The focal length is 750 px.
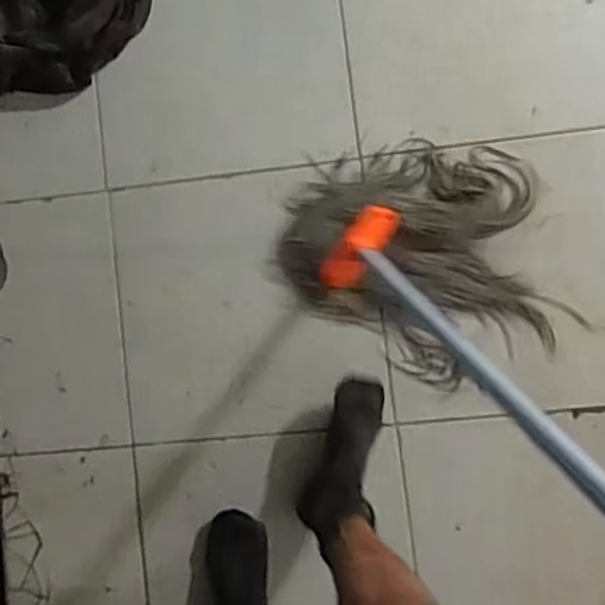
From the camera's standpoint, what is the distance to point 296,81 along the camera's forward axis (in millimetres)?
1173

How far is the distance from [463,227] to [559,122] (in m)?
0.216

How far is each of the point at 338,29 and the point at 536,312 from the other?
0.526m

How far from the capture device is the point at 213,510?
3.911 feet

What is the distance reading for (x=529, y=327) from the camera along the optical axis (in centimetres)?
119.2

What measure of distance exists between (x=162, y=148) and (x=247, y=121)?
14.3cm

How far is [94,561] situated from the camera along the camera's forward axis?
1196 mm

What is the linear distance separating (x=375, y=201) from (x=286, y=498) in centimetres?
47.5

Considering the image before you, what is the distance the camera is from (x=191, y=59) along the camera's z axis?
1.159 m

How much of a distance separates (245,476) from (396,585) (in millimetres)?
353

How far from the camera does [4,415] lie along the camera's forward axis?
1184 millimetres

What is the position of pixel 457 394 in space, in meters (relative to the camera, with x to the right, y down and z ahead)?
(0.221, 0.130, 1.184)

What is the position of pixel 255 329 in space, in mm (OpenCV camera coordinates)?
(-78, 40, 1189)

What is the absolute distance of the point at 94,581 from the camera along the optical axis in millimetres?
1197

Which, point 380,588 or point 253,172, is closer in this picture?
point 380,588

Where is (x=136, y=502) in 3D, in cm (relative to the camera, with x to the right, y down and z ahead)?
(-26.6, 31.2, 119.4)

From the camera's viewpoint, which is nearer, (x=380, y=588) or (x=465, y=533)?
(x=380, y=588)

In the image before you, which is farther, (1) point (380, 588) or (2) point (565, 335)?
(2) point (565, 335)

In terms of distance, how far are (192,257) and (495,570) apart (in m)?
0.633

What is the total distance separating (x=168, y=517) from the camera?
1197 mm

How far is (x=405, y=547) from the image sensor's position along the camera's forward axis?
118.7cm
